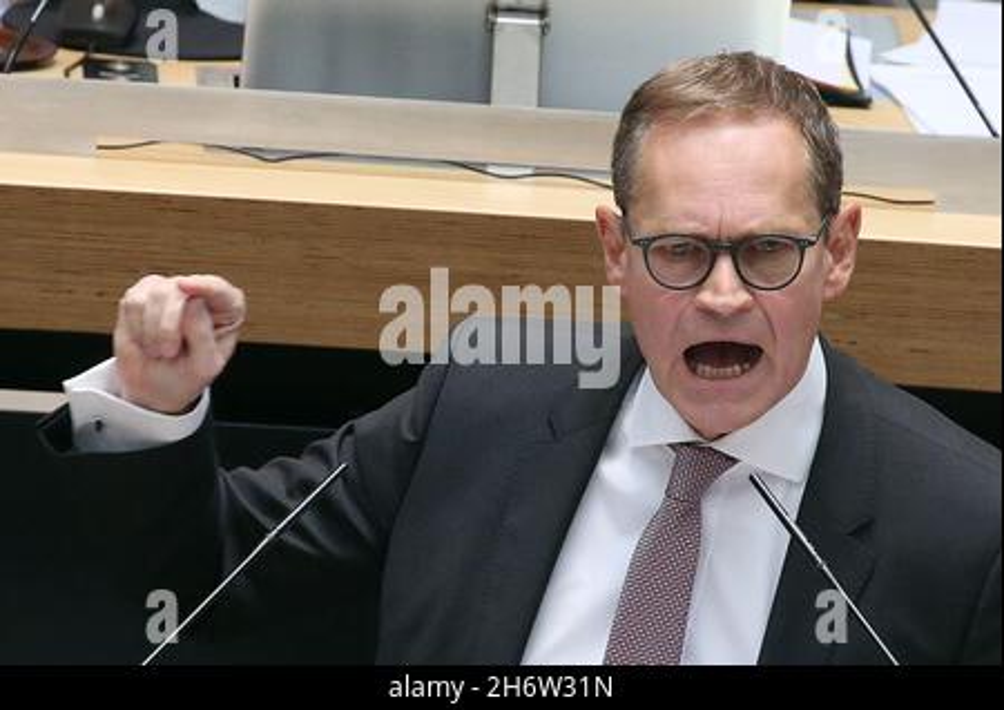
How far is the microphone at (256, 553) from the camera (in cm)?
406.0
